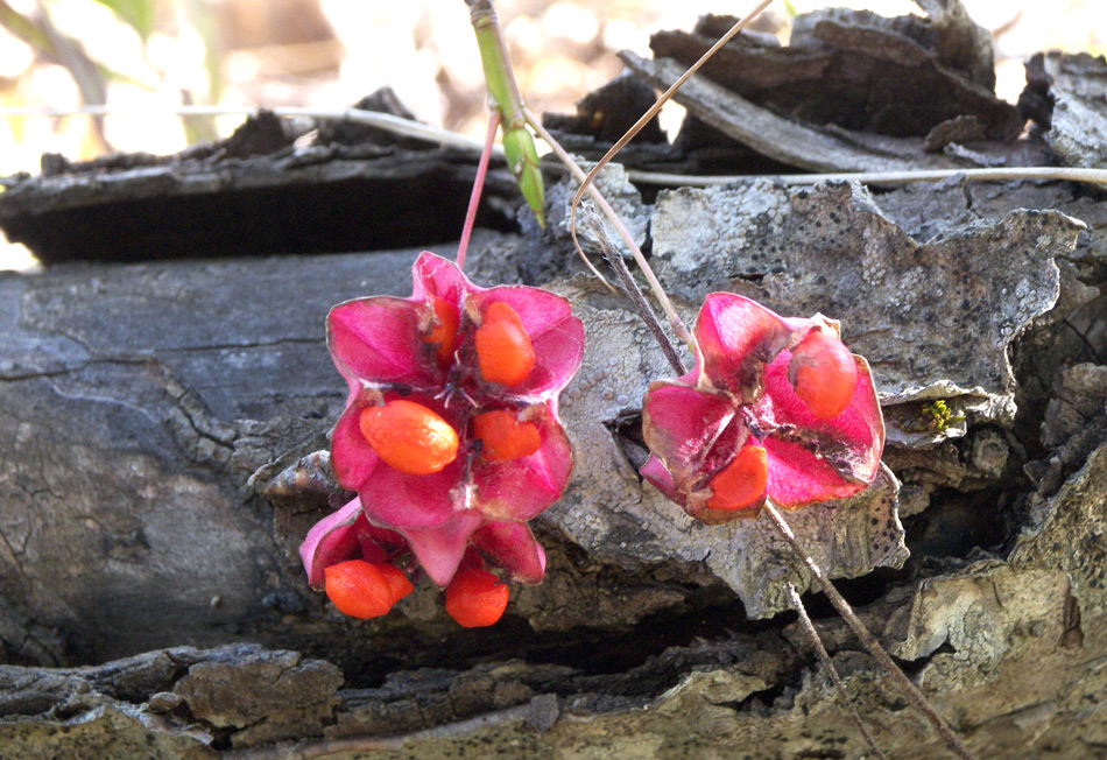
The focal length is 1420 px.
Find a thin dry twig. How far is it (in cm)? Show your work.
Pixel: (634, 291)
Edge pixels: (585, 209), (682, 373)
Size in the image = √((682 − 585)² + (373 − 209)²) = 191 px
Actual size ≈ 1.1 cm
Depth = focal length × actual size / size in the image = 1420 × 1.1 / 191 = 8.2 cm
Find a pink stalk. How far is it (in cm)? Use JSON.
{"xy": [478, 187], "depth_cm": 8.6}
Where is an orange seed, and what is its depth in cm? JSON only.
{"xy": [409, 436], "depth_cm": 7.2}
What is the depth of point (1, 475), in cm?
8.9
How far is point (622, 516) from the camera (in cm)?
8.1
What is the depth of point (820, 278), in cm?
8.5
